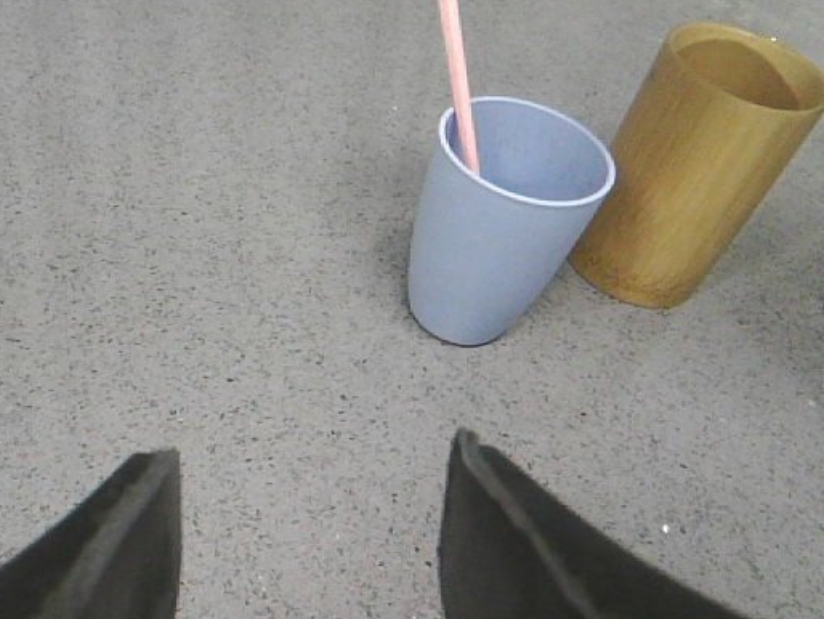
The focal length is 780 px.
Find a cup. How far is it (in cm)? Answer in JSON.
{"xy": [496, 225], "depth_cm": 32.9}
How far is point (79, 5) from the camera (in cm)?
57.3
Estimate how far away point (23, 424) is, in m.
0.331
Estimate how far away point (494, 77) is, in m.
0.598
